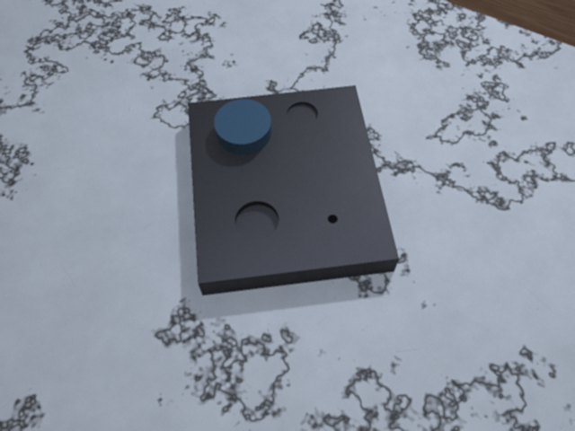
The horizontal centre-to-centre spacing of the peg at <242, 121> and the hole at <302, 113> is 59 mm.
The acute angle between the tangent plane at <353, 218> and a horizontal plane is 0°.
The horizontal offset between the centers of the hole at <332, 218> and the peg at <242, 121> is 122 mm.
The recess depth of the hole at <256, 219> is 7 mm.
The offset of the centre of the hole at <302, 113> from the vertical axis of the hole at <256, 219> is 122 mm.
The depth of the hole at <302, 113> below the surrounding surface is 3 mm.
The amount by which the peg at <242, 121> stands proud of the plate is 16 mm.
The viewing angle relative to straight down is 29°.
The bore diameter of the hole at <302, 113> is 30 mm.
